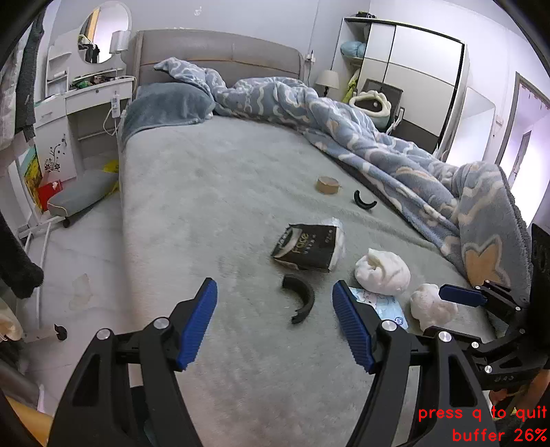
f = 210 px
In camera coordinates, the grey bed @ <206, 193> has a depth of 342 mm.
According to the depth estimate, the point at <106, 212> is 858 mm from the camera.
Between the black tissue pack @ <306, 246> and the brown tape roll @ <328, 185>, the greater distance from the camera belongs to the brown tape roll.
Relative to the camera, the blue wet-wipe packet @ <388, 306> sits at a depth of 197 mm.
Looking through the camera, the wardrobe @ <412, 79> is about 1340 mm away.
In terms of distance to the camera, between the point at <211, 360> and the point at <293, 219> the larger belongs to the point at <293, 219>.
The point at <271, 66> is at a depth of 1457 mm.
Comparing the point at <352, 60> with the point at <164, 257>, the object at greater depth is the point at <352, 60>.
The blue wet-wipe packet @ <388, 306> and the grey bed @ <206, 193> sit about 317 mm from each other.
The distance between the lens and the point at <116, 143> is 1189 mm.
